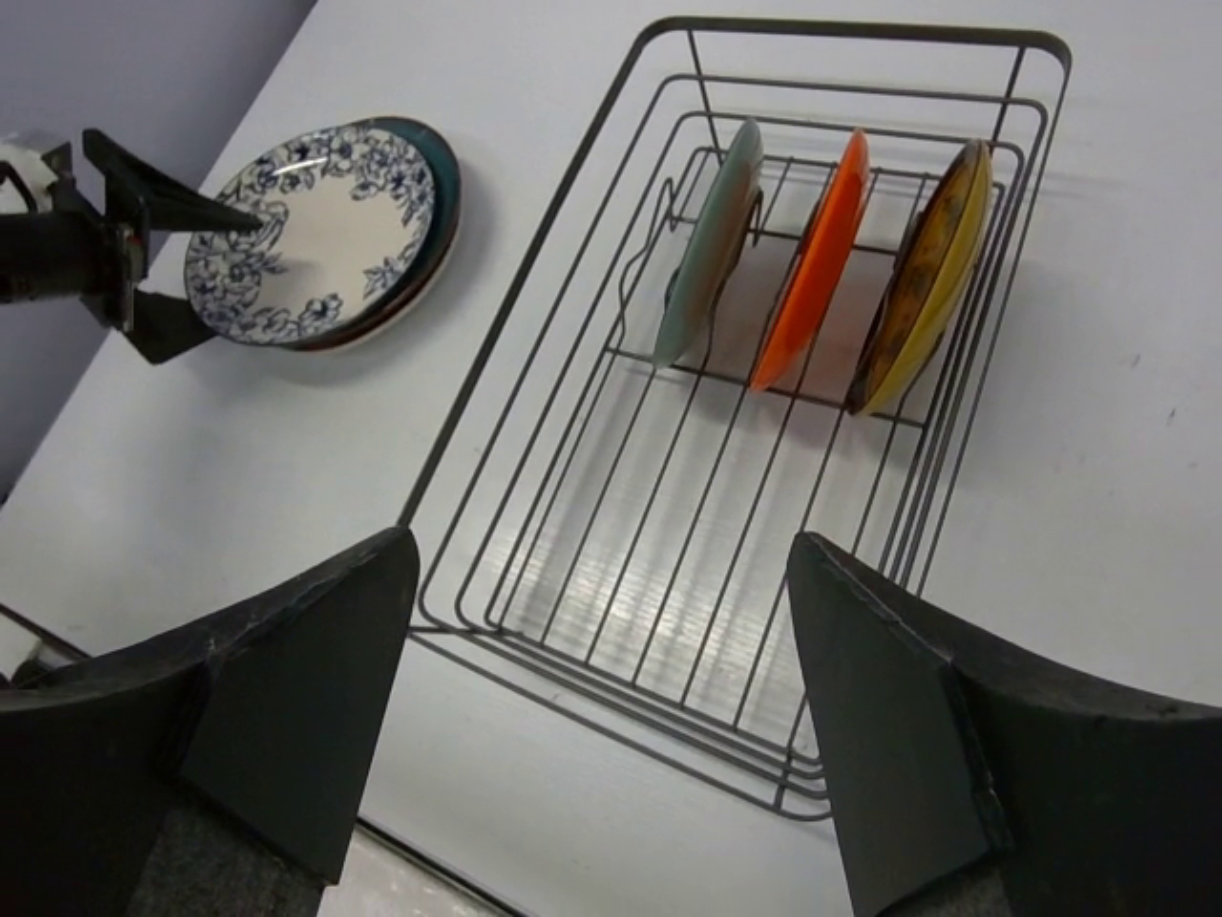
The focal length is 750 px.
### If the photo were rotated a quarter turn counterclockwise, would the yellow plate at (930, 276) end up nearer the bottom or top?
Top

### If the blue-flowered plate at (340, 199) were knocked straight sideways toward the closer of the photo's left and right edges, which edge would it head for, right or left?
Left

